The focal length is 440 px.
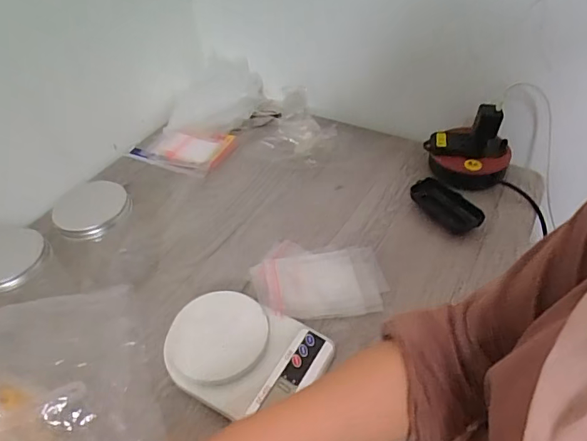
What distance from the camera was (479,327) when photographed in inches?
11.47

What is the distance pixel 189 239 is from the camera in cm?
67.1

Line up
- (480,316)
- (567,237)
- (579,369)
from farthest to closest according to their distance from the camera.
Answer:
(480,316)
(567,237)
(579,369)

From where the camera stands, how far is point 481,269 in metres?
0.577

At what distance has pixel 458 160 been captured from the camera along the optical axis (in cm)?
67.6

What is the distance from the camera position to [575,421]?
7.22 inches

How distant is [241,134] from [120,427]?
543mm

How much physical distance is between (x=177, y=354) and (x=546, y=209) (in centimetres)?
57.0

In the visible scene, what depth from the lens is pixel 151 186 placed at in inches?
29.60

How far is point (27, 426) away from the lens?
0.348 meters

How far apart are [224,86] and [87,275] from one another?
1.853 feet

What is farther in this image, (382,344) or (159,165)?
(159,165)

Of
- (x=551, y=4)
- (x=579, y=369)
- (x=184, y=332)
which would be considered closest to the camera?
(x=579, y=369)

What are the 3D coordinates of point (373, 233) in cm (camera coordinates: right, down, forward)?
(11.5, 1.9, 64.0)

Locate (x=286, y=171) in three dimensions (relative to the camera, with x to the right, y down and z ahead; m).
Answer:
(-0.012, -0.081, 0.743)

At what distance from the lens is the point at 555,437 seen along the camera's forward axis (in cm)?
18.7

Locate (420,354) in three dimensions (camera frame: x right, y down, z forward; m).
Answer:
(0.088, 0.093, 0.308)

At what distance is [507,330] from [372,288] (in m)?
0.292

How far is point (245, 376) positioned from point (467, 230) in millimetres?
363

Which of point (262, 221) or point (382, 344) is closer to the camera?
point (382, 344)

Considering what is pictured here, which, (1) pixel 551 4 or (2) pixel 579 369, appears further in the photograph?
(1) pixel 551 4

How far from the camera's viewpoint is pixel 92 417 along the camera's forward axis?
348 mm

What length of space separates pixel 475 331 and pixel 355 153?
1.660 ft
